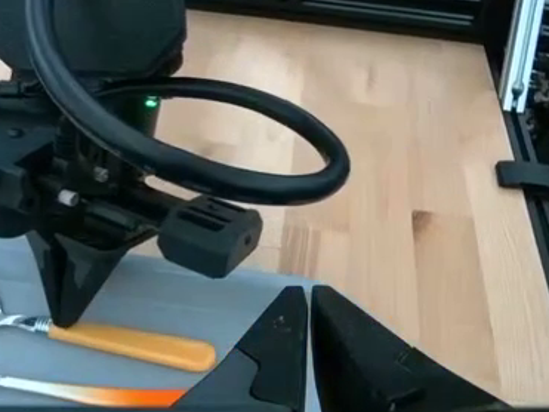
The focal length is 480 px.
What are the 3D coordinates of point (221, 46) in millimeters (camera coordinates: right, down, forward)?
(-54, -159, 488)

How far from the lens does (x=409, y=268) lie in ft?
1.077

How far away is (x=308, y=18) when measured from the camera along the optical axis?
0.524 m

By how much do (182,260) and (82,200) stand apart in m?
0.060

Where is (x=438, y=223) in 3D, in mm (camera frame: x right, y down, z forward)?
(122, 13, 357)

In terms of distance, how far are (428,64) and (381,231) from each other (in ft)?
0.749

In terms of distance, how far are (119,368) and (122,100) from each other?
15.4 centimetres

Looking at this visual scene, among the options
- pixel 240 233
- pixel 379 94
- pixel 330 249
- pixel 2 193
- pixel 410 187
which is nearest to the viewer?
pixel 2 193

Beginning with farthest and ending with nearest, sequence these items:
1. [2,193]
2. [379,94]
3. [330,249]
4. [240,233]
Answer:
[379,94], [330,249], [240,233], [2,193]

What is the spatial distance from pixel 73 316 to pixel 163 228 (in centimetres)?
10.6

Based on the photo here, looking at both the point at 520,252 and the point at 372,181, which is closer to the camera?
the point at 520,252

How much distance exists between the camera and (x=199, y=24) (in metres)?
0.512

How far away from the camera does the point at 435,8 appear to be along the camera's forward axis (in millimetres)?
534

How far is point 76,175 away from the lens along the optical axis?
0.196 meters

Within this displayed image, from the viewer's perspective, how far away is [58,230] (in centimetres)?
23.5

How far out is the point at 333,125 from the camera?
42.2 cm

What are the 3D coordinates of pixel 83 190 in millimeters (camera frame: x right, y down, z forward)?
(-83, -7, 207)

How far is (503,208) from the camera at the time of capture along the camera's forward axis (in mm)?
370

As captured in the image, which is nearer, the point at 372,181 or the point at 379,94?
the point at 372,181

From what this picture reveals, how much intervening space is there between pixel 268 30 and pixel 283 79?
8.6 cm

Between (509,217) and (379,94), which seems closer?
(509,217)

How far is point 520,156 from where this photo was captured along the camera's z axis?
0.411 metres

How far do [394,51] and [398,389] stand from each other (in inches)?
19.30
